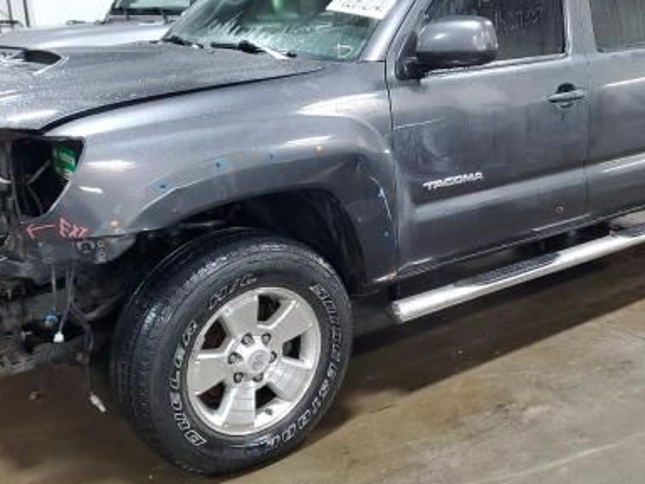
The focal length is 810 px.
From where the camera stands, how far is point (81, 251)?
238 centimetres

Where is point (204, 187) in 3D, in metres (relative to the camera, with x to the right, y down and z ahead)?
(-0.35, -0.16, 2.44)

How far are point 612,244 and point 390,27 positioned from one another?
5.33 feet

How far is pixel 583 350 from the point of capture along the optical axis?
3634mm

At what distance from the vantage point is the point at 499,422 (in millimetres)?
3059

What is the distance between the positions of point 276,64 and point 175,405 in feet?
3.93

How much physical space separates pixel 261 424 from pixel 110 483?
545mm

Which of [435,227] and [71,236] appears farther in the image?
[435,227]

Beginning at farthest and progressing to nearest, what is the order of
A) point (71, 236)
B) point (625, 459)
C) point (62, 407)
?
point (62, 407), point (625, 459), point (71, 236)

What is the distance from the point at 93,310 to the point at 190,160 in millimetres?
664

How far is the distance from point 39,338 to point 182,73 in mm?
1006

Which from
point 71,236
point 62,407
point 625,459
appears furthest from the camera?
point 62,407

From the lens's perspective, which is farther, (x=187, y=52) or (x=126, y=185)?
(x=187, y=52)

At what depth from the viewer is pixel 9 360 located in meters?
2.65

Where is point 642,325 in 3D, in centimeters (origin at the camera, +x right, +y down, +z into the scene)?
(156, 41, 388)

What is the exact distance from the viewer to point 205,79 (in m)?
2.64

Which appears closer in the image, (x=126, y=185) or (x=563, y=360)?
(x=126, y=185)

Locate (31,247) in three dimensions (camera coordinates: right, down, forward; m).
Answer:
(-0.84, 0.01, 2.42)

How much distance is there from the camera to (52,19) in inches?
441

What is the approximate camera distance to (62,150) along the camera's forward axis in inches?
95.4

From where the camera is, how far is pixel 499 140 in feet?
10.3

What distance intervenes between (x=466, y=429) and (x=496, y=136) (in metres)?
1.12

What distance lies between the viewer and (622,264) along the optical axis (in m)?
4.76
